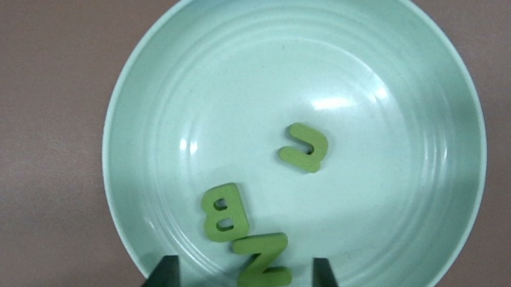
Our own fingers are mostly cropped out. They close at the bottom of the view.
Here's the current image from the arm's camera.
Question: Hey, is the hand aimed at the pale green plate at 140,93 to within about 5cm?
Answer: no

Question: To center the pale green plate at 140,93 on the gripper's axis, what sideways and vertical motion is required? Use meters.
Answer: The gripper should go 0.055m left and 0.094m up.

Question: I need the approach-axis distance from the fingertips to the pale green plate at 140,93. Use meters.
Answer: Roughly 0.016m ahead of the tips.

